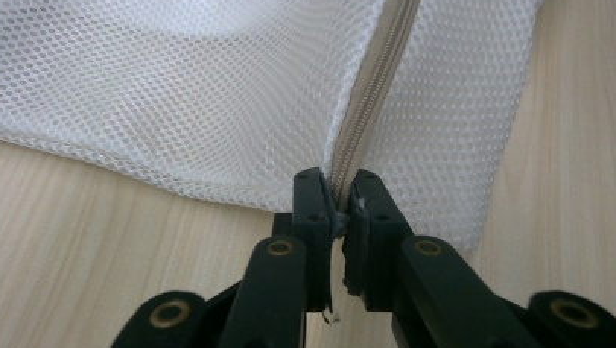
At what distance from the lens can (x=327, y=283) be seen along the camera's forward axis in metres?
0.08

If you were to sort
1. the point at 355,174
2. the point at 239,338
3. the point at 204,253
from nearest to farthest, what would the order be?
the point at 239,338 → the point at 355,174 → the point at 204,253

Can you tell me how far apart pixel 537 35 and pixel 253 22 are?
16.9 centimetres

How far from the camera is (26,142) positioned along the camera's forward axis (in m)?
0.17

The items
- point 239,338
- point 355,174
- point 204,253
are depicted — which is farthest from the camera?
point 204,253

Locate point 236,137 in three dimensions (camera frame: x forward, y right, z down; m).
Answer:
(0.167, -0.036, -0.019)

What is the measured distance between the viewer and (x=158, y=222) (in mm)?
158

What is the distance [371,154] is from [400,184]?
16mm

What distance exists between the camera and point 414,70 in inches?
4.56

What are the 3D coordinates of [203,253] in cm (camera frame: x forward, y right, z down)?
(15.3, -4.9, 3.7)

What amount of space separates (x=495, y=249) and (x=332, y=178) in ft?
0.33

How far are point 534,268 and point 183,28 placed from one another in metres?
0.22

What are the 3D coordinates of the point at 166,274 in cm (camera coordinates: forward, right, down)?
(15.0, -6.5, 4.6)

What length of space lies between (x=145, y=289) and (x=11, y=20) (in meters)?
0.17

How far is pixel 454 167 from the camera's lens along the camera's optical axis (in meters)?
0.13

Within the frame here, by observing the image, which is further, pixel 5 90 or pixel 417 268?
pixel 5 90

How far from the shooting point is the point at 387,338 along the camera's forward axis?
0.14m

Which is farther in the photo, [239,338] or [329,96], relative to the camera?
[329,96]

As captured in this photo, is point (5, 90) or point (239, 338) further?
point (5, 90)

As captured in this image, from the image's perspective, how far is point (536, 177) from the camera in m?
0.17

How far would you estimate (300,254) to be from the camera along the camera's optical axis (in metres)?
0.07

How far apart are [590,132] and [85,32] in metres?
0.29

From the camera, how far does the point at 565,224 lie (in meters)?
0.16
